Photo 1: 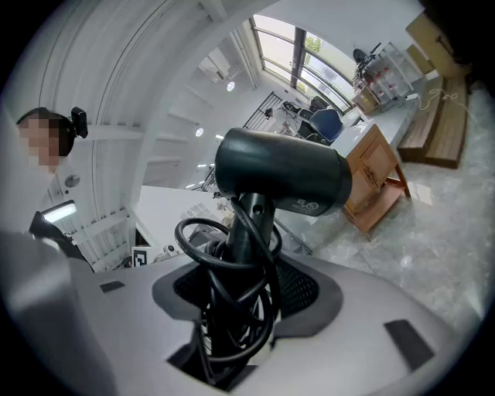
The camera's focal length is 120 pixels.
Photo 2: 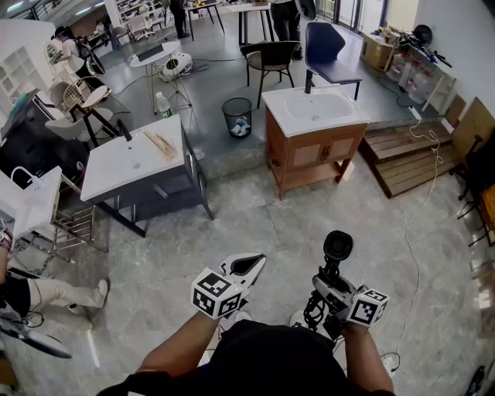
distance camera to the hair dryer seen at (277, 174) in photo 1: 0.11 m
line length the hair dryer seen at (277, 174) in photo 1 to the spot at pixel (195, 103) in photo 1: 7.01 m
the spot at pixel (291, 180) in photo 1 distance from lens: 0.11 m
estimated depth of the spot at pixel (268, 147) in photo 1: 0.11 m
